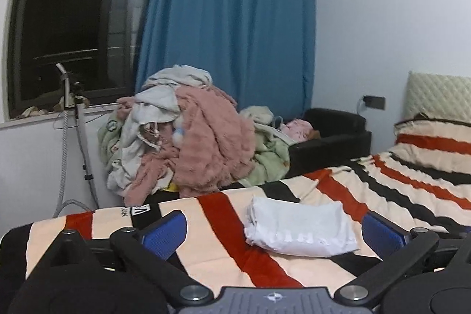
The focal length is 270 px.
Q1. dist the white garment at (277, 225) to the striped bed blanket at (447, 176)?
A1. 32.4 inches

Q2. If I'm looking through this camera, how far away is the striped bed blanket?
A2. 39.5 inches

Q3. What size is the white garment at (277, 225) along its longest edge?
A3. 11.0 inches

